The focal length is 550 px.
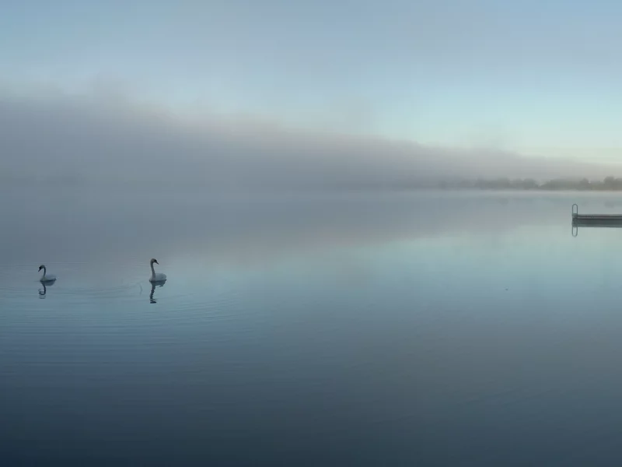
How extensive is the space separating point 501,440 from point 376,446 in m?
1.56

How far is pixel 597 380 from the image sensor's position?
8.72 metres

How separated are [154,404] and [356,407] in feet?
9.38

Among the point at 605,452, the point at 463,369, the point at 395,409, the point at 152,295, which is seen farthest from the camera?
the point at 152,295

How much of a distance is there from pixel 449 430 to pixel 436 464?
2.77 feet

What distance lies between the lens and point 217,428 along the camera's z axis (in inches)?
278

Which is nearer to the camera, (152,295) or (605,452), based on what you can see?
(605,452)

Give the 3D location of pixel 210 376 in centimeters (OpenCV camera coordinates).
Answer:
(-163, 231, 887)

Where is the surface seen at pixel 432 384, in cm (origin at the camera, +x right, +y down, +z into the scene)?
(191, 237, 858)

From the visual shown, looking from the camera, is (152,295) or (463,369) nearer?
(463,369)

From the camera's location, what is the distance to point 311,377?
28.9 feet

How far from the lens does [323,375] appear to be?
351 inches

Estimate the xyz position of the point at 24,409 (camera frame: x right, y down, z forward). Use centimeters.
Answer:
(-397, 244, 759)

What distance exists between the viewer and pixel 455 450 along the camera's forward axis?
21.8 ft

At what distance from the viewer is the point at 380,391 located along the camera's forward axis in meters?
8.30

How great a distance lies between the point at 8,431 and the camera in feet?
22.8

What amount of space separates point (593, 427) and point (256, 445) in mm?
4337

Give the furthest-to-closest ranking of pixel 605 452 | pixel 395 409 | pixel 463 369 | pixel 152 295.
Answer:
pixel 152 295, pixel 463 369, pixel 395 409, pixel 605 452

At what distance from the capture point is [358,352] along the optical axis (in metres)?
10.1

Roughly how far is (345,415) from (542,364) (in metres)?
4.04

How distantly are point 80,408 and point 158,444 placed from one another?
1689 millimetres

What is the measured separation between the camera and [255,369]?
9164 millimetres

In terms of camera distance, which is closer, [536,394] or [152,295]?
[536,394]
